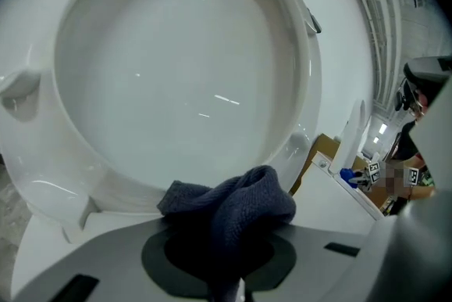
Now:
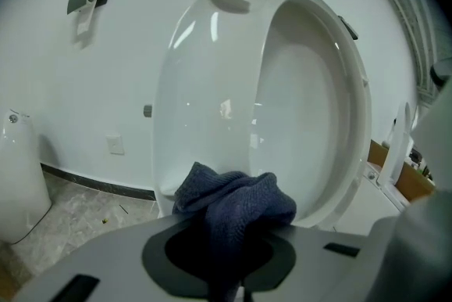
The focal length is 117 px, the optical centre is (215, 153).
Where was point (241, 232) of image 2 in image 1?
on the gripper
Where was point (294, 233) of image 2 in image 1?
on the gripper
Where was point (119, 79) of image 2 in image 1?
out of view
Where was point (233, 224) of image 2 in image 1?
on the gripper
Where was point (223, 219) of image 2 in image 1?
on the gripper
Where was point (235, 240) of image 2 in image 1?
on the gripper
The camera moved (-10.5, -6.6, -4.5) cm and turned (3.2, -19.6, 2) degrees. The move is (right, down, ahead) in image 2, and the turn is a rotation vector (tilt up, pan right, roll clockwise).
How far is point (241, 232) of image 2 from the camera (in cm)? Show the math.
Match in image 1: it moves with the camera, so can't triangulate
Depth ≈ 7.1 cm
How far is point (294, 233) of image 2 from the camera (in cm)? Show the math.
Match in image 1: it moves with the camera, so can't triangulate
Depth ≈ 5.9 cm
